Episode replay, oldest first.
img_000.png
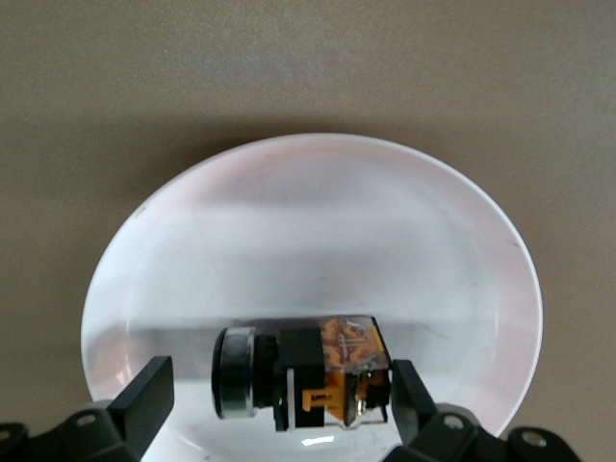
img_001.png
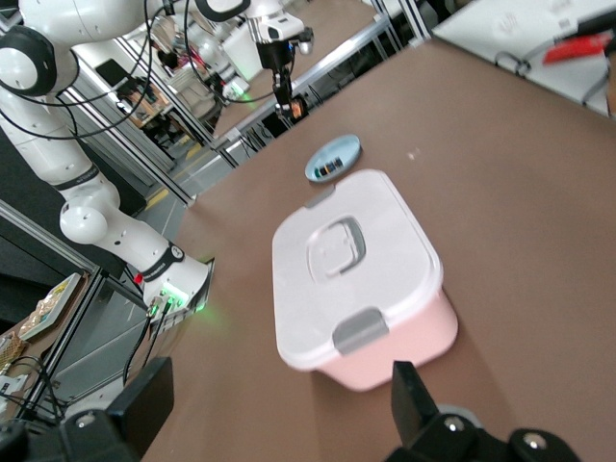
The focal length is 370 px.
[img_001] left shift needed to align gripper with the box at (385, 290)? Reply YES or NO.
NO
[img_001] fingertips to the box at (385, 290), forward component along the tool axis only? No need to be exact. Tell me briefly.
Approx. 275 mm.
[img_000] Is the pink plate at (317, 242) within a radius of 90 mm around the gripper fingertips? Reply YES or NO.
YES
